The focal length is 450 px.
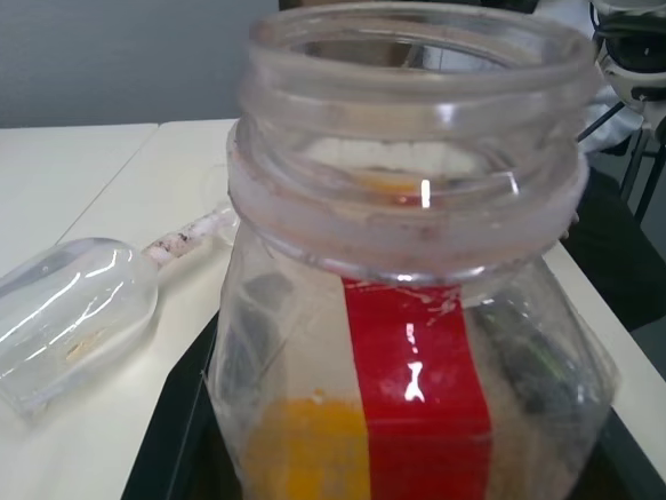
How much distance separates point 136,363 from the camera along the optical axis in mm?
250

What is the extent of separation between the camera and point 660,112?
26.1 cm

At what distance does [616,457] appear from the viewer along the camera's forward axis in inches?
2.54

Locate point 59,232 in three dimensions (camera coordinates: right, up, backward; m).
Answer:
(-0.231, 0.014, -0.372)

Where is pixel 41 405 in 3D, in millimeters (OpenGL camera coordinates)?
(-147, -79, -222)

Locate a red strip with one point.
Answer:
[414, 396]

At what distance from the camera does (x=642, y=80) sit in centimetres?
24.8

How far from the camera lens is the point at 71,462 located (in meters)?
0.207

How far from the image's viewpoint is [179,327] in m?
0.271

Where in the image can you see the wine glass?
(59, 315)

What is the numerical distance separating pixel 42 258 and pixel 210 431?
213 mm

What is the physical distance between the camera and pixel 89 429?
22.0 centimetres

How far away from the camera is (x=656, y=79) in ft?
0.804

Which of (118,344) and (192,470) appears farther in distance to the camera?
(118,344)

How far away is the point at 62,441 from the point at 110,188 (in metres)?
0.281

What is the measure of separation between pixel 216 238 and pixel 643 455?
292 millimetres

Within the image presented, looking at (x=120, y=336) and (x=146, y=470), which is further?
(x=120, y=336)

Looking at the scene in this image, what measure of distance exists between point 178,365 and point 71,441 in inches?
7.54
